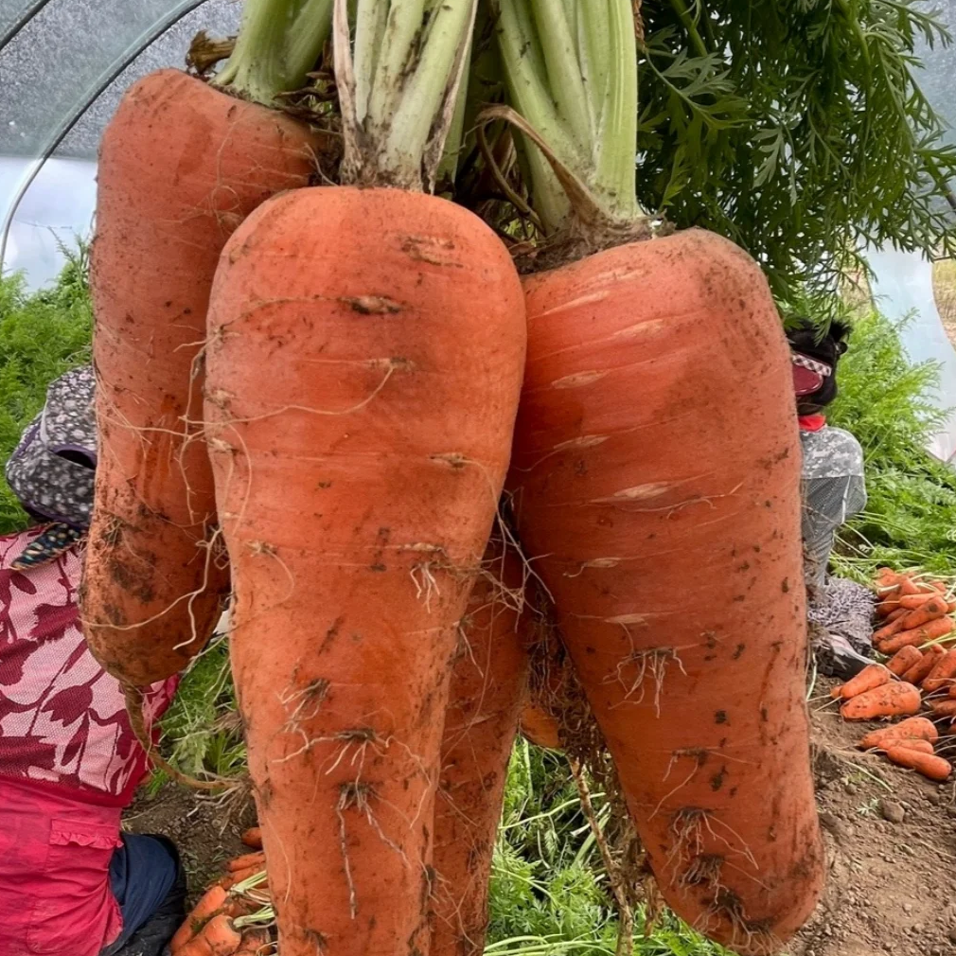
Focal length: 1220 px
- Please report how much more distance separates the camera from the patterned headscarf at (59, 466) than from pixel (408, 860). Round it.
- Around 2 ft.
- Does the gap between the lens and the crouching person at (827, 500) exceed 5 ft?
- Yes.
- Judging from the image, how far is the patterned headscarf at (59, 466) from the crouching person at (827, 500)? Round it.
- Around 6 ft.
- Between pixel (65, 733) and pixel (687, 593), which is further from where the shot was taken?
- Pixel (65, 733).
